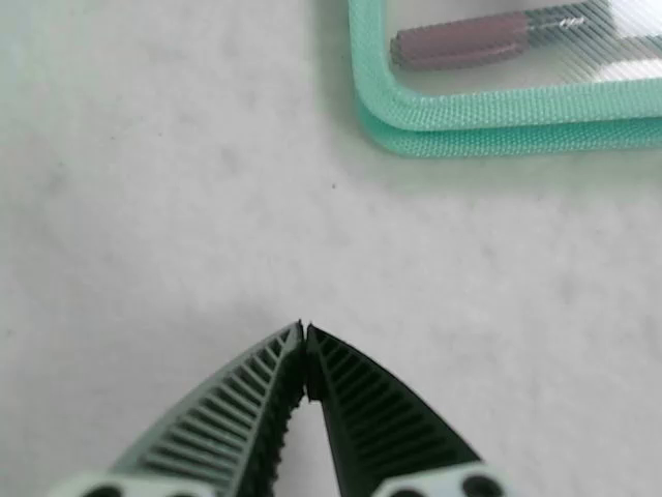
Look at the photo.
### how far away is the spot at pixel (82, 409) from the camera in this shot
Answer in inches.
8.0 in

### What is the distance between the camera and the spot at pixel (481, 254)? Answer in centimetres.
18.9 cm

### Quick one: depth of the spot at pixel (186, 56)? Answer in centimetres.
21.1 cm

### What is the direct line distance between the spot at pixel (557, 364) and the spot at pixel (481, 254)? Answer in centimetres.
5.1 cm

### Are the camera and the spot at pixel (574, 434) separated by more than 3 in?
yes

